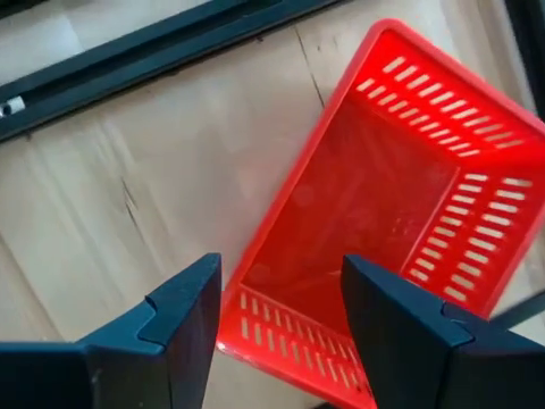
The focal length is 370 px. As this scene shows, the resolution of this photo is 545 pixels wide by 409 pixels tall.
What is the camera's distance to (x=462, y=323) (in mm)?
67

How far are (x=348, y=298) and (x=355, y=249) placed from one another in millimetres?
123

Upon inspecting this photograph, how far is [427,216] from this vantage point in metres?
0.226

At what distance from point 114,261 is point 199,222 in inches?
2.00

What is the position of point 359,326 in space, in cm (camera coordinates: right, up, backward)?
(2.2, -3.1, -9.3)

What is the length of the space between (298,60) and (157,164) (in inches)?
3.74

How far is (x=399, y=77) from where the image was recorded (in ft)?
0.596

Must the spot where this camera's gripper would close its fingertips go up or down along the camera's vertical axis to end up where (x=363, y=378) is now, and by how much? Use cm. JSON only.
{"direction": "down", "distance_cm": 7.0}

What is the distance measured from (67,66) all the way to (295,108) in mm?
115

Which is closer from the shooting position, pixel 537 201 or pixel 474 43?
pixel 537 201

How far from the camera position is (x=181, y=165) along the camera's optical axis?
0.196 metres

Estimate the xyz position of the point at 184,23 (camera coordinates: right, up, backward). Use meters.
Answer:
(-0.043, 0.087, -0.176)

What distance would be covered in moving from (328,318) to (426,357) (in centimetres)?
16.0

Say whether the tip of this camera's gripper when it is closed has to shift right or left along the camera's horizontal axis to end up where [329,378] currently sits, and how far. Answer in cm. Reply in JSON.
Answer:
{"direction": "right", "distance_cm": 2.2}

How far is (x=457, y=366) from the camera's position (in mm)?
59

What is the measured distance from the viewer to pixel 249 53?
0.646 feet

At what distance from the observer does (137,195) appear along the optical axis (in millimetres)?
194

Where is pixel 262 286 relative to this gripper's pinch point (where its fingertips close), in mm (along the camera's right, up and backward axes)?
(-10, -27, -102)

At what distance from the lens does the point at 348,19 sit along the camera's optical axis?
205mm

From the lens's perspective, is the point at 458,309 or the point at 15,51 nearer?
the point at 458,309

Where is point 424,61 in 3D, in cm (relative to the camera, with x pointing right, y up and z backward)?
(6.6, 6.2, -16.4)

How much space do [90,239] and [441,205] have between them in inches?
7.98

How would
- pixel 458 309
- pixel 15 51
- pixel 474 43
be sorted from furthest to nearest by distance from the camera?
pixel 474 43 → pixel 15 51 → pixel 458 309

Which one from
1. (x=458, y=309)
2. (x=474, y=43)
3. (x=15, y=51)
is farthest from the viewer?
(x=474, y=43)

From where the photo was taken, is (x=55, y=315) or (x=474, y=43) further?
(x=474, y=43)

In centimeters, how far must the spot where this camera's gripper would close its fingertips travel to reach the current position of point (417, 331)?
4.7

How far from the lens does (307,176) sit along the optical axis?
0.688 ft
